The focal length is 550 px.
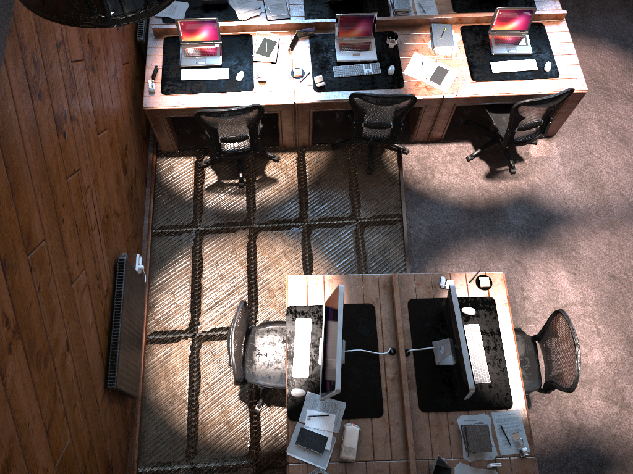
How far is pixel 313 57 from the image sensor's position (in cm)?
520

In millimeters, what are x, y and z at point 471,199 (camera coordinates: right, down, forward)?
(1547, -372, 5457)

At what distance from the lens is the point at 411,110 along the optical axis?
564 centimetres

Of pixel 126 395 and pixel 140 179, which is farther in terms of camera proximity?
pixel 140 179

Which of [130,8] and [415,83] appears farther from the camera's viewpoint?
[415,83]

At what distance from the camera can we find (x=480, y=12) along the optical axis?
5.48 metres

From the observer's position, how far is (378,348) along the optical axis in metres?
4.11

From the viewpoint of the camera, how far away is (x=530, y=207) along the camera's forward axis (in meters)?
5.44

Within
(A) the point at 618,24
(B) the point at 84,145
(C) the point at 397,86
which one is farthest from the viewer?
(A) the point at 618,24

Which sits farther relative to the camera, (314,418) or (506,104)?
(506,104)

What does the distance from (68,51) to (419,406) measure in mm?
3396

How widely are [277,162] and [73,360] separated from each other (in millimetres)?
2891

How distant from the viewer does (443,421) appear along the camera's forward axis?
3.91m

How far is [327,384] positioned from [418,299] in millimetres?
1061

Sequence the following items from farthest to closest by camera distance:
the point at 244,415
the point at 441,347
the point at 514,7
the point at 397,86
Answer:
the point at 514,7
the point at 397,86
the point at 244,415
the point at 441,347

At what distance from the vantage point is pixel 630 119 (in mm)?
5896

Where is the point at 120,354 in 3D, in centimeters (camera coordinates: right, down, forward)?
(-144, 86, 402)

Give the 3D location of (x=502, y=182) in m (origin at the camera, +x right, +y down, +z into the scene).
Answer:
(1.88, -0.55, 5.54)

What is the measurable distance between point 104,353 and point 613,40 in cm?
633

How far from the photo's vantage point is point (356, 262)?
204 inches

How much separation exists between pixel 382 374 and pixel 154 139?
10.9 feet

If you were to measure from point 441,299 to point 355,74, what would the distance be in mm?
2262

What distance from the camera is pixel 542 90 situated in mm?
5107
